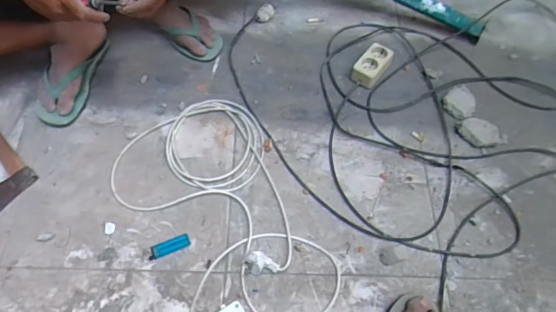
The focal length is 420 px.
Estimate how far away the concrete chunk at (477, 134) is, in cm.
91.5
